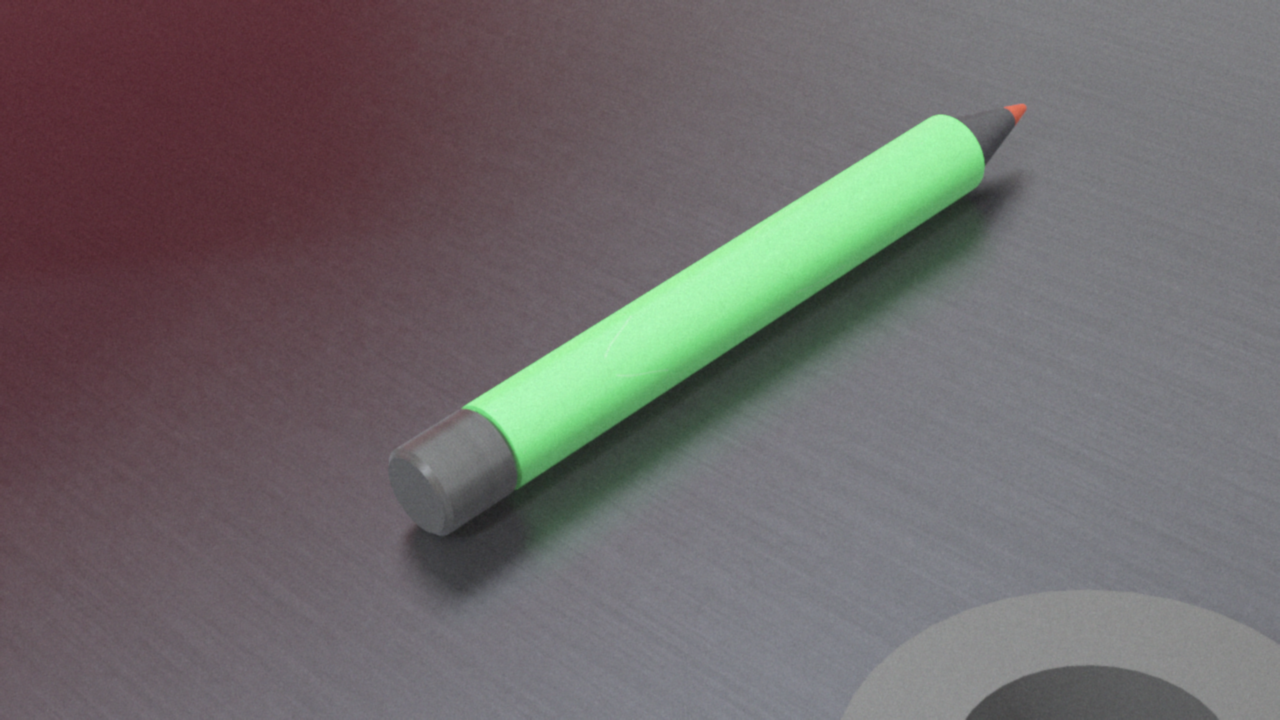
What's the distance to point (284, 285) from the camera position (inches)? 15.5 in
How far apart, point to point, are point (561, 190) and the marker seen at (688, 321) (inches)? 2.9 in
From the camera's point of view, how much farther is the marker seen at (688, 321) than point (1017, 617) (inches)? 3.0 in
